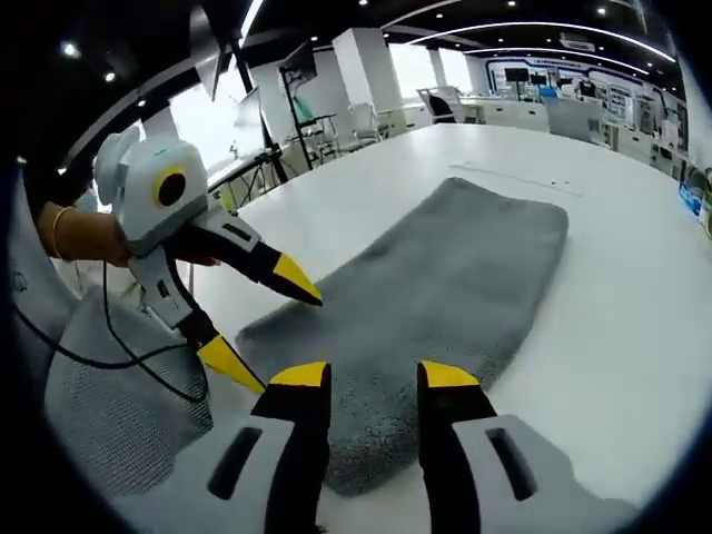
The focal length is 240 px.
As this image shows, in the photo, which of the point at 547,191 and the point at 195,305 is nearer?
the point at 195,305

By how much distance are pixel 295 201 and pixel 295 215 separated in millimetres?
82

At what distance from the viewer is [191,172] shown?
0.379 ft

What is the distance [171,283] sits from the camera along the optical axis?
0.121 meters

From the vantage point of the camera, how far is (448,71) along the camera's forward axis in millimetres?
4442

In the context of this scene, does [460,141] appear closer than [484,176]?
No

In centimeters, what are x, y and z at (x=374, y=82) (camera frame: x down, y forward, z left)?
(-324.0, 340.5, -11.1)

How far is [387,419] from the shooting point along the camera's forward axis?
12.4 centimetres

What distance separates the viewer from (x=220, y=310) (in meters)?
0.270

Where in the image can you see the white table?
[623, 334]

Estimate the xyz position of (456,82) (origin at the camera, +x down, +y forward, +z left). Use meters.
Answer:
(-4.793, 4.683, -2.383)

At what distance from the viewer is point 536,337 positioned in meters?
0.144

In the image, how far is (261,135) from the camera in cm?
63.0

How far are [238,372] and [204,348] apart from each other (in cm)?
2.7

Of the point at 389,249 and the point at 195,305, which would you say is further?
the point at 389,249

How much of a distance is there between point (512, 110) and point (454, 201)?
8.411ft

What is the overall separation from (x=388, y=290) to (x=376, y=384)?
89 millimetres

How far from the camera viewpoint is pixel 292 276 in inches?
7.01
